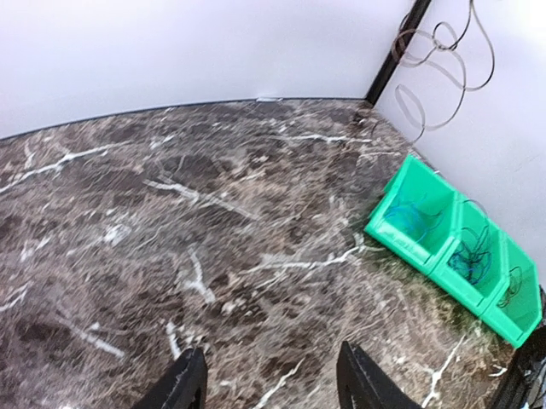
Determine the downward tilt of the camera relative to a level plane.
about 46 degrees
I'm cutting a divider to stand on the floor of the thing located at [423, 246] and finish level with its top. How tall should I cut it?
about 7 cm
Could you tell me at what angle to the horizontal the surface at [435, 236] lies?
about 88 degrees
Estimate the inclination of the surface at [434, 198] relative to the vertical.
about 9 degrees
